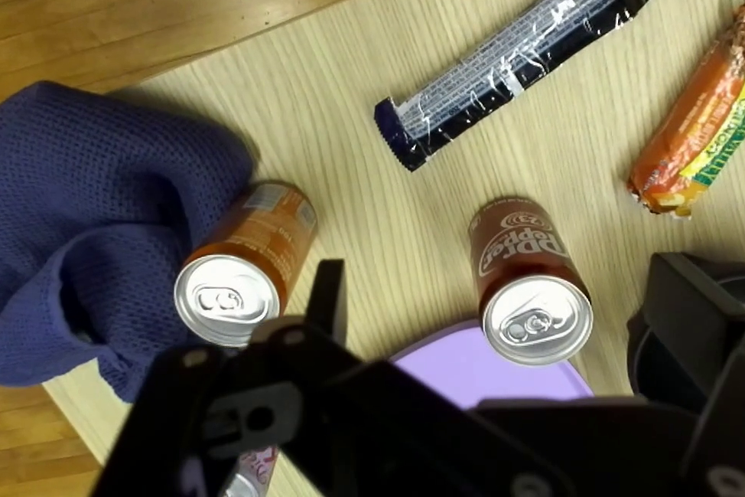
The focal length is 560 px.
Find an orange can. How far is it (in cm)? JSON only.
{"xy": [239, 276], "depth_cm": 27.7}
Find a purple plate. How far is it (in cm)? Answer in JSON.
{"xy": [453, 360], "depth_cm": 40.4}
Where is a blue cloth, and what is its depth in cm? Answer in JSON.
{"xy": [76, 185], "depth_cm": 32.5}
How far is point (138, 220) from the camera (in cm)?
34.0
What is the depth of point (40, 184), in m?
0.33
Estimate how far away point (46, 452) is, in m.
1.48
